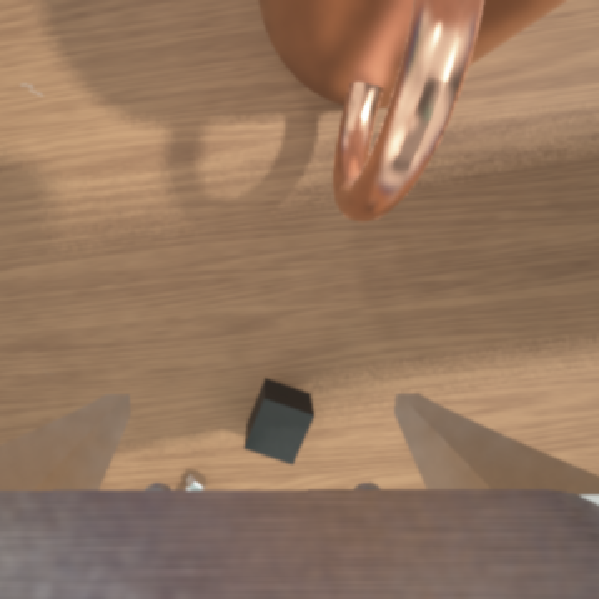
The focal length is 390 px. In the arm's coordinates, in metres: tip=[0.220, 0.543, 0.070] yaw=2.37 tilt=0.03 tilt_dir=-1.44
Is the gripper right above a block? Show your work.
Block: pixel (278, 421)
Going straight down, the gripper lands at: (265, 355)
Offset right in the image ≈ 0.005 m
Offset up in the image ≈ -0.020 m
Image right, in the arm's axes = (cos(yaw), sin(yaw)) = (cos(2.37), sin(2.37)) = (-0.717, 0.697)
Image up, in the arm's axes = (-sin(yaw), cos(yaw)) = (-0.697, -0.717)
Move = offset right × image right + offset up × image up = 0.005 × (-0.717, 0.697) + (-0.020) × (-0.697, -0.717) = (0.010, 0.018) m
New position = tip + move = (0.220, 0.543) + (0.010, 0.018) = (0.230, 0.561) m
Length of the move = √(0.010² + 0.018²) = 0.021 m
Lined up (within 0.02 m)? 0.021 ≥ 0.02, so no
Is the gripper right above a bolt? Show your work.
Bolt: pixel (197, 481)
Going straight down, the gripper lands at: (265, 355)
Offset right in the image ≈ -0.029 m
Offset up in the image ≈ -0.056 m
Image right, in the arm's axes = (cos(yaw), sin(yaw)) = (cos(2.37), sin(2.37)) = (-0.717, 0.697)
Image up, in the arm's axes = (-sin(yaw), cos(yaw)) = (-0.697, -0.717)
Move = offset right × image right + offset up × image up = -0.029 × (-0.717, 0.697) + (-0.056) × (-0.697, -0.717) = (0.060, 0.020) m
New position = tip + move = (0.220, 0.543) + (0.060, 0.020) = (0.280, 0.563) m
Length of the move = √(0.060² + 0.020²) = 0.063 m
Lined up (within 0.02 m)? 0.063 ≥ 0.02, so no
